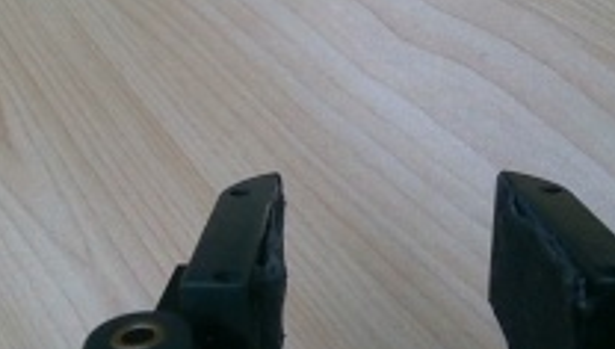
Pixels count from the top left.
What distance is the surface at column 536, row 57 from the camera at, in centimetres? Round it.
approximately 18 cm
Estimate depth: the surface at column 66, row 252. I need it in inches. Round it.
approximately 7 in
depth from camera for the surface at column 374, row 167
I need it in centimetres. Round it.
approximately 17 cm
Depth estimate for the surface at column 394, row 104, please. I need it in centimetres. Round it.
approximately 18 cm
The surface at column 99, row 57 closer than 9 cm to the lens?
nope
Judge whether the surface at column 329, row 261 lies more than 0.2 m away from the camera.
nope
